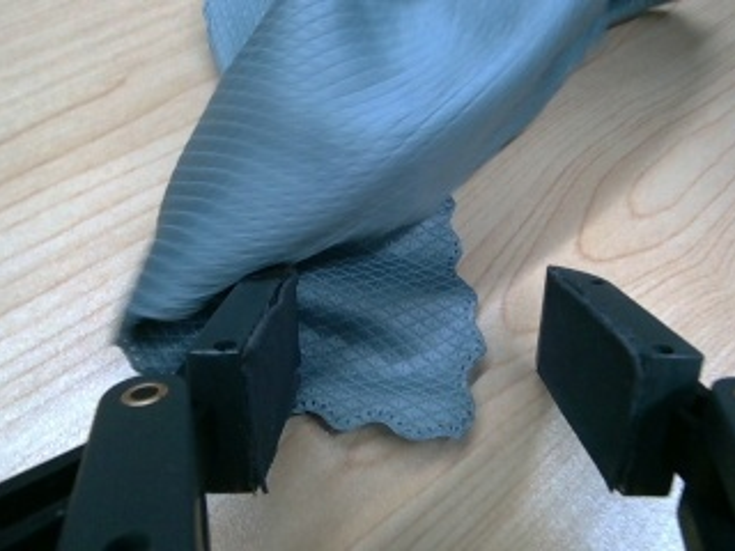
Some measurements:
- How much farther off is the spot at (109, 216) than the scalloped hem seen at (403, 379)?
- The gap is 3.4 centimeters.
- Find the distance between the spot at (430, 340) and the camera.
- That's 9.5 centimeters.
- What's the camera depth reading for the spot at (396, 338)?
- Its depth is about 9.5 centimeters.
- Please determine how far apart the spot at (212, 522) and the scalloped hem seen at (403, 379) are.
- I'd say 4.4 centimeters.
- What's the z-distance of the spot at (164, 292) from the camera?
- It's roughly 8.5 centimeters from the lens.
